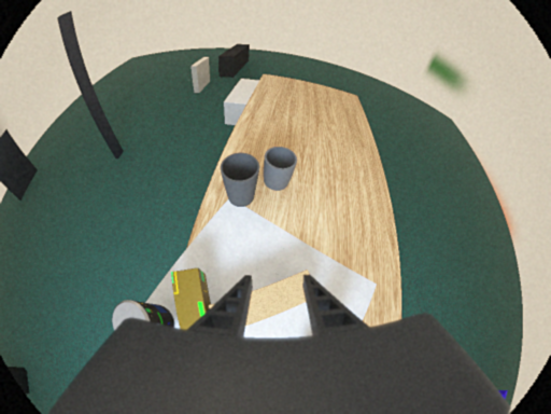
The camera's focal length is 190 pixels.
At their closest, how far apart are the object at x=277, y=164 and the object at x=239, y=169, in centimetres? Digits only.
2.5
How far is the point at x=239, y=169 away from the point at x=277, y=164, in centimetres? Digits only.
10.5
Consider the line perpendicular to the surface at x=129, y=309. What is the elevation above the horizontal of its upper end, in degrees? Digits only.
89
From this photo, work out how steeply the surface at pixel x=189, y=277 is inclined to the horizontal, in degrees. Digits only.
0
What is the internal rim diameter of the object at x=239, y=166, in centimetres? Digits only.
6.9
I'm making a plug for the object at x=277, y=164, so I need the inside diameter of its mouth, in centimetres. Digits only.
6.4
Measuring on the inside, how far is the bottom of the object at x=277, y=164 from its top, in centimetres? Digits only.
7.5
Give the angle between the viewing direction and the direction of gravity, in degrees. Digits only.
31
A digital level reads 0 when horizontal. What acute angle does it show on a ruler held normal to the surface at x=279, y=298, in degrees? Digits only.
90
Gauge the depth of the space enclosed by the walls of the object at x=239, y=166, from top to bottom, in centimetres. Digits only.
10.0
